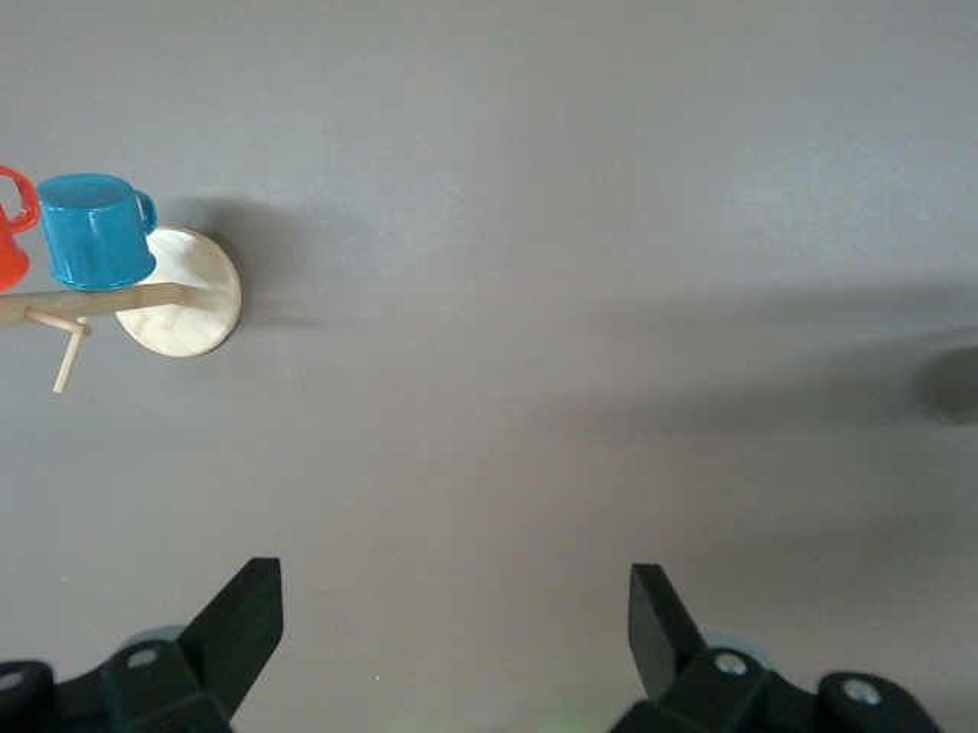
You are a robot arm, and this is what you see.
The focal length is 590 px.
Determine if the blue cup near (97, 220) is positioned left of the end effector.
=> yes
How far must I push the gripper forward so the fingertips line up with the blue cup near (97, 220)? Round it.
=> 28 cm along the approach axis.
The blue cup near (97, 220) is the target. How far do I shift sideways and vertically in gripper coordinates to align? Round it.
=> It's 28 cm to the left and 15 cm up.
